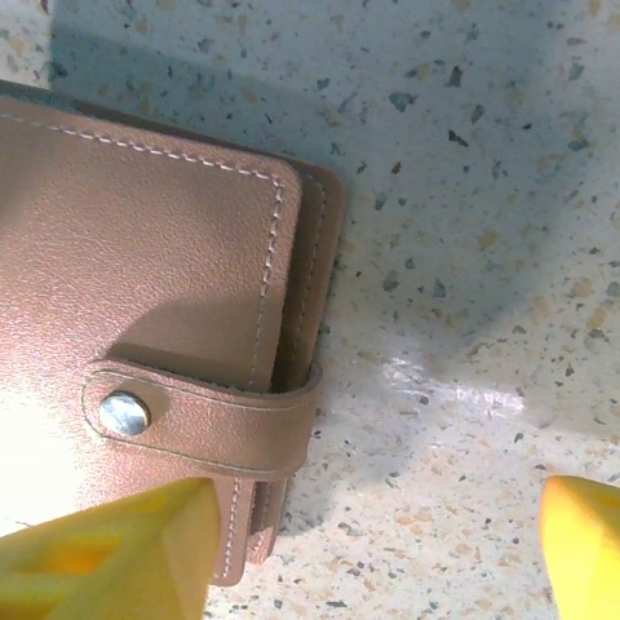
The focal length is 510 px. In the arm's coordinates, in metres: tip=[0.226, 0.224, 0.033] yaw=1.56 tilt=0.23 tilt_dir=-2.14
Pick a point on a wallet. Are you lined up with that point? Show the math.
Wallet: at (144, 264)
Spot straight below the gripper: (398, 431)
Gap right in the image ≈ -0.043 m
Gap up in the image ≈ 0.043 m
Image right, in the arm's axes = (cos(yaw), sin(yaw)) = (cos(1.56), sin(1.56)) = (0.011, 1.000)
Image up, in the arm's axes = (-sin(yaw), cos(yaw)) = (-1.000, 0.011)
Move = gap right × image right + gap up × image up = -0.043 × (0.011, 1.000) + 0.043 × (-1.000, 0.011) = (-0.043, -0.043) m
Goal = tip + move = (0.226, 0.224) + (-0.043, -0.043) = (0.183, 0.181) m
Length of the move = √((-0.043)² + (-0.043)²) = 0.061 m
Lined up (within 0.02 m)? 0.061 ≥ 0.02, so no
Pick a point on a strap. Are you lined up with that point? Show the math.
Strap: at (238, 433)
Spot straight below the gripper: (398, 431)
Gap right in the image ≈ -0.028 m
Gap up in the image ≈ 0.010 m
Image right, in the arm's axes = (cos(yaw), sin(yaw)) = (cos(1.56), sin(1.56)) = (0.011, 1.000)
Image up, in the arm's axes = (-sin(yaw), cos(yaw)) = (-1.000, 0.011)
Move = gap right × image right + gap up × image up = -0.028 × (0.011, 1.000) + 0.010 × (-1.000, 0.011) = (-0.010, -0.028) m
Goal = tip + move = (0.226, 0.224) + (-0.010, -0.028) = (0.216, 0.196) m
Length of the move = √((-0.010)² + (-0.028)²) = 0.030 m
Lined up (within 0.02 m)? 0.030 ≥ 0.02, so no
